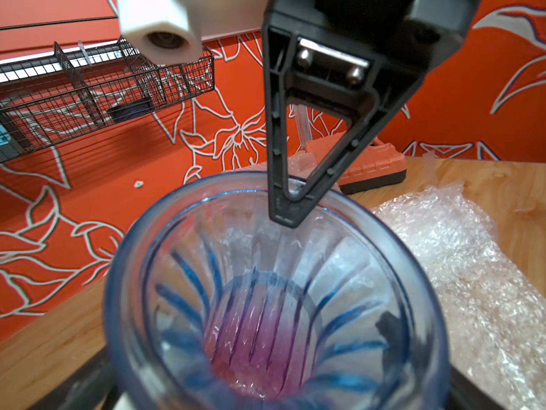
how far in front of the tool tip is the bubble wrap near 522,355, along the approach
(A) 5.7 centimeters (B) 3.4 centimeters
(A) 5.7 centimeters
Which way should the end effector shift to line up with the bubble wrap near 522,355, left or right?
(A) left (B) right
(B) right
